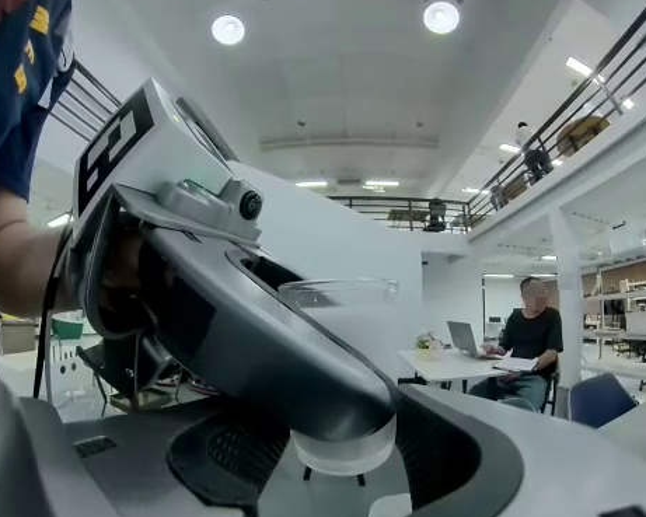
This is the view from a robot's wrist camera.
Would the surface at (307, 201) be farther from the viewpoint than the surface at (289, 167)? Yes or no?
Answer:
no
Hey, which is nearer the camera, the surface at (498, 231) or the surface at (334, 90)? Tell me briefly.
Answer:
The surface at (498, 231) is nearer.
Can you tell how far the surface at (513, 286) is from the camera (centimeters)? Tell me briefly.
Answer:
Estimated at 549 cm.
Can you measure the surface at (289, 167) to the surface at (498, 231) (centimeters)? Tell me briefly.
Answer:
~666 cm
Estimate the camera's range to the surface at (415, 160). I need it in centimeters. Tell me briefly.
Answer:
654 cm or so.
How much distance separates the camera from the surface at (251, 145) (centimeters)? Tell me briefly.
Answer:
The depth is 587 cm.
